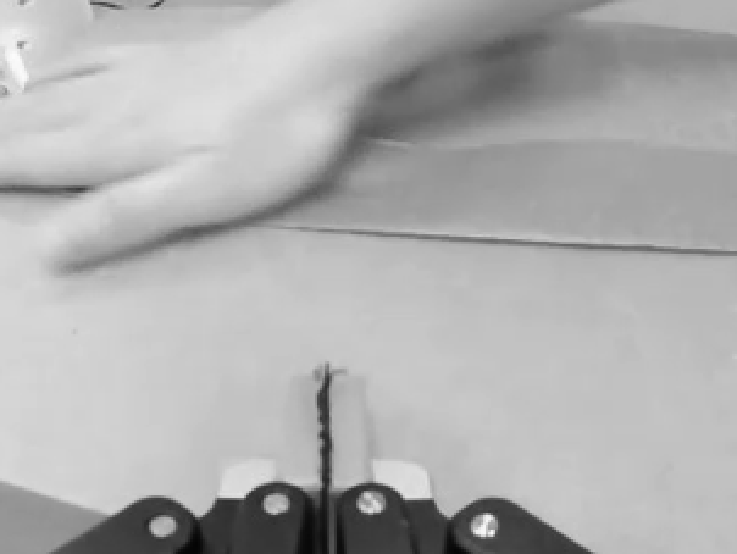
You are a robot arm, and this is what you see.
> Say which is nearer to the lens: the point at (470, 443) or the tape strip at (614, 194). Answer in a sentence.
Of the point at (470, 443) and the tape strip at (614, 194), nearest the camera position is the point at (470, 443).
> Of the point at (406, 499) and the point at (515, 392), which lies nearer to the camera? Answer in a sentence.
In the depth comparison of the point at (406, 499) and the point at (515, 392), the closer one is the point at (406, 499).
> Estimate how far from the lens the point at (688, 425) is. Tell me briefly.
The scene depth at the point at (688, 425) is 6.2 inches.
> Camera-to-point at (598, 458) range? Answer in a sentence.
In camera coordinates, the point at (598, 458) has a depth of 6.0 inches.
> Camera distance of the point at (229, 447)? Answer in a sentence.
From the lens, the point at (229, 447) is about 6.2 inches away.
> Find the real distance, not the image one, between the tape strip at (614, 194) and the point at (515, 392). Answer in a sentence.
The vector from the tape strip at (614, 194) to the point at (515, 392) has a length of 3.4 inches.
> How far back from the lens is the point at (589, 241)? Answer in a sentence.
The distance from the camera to the point at (589, 241) is 8.1 inches.
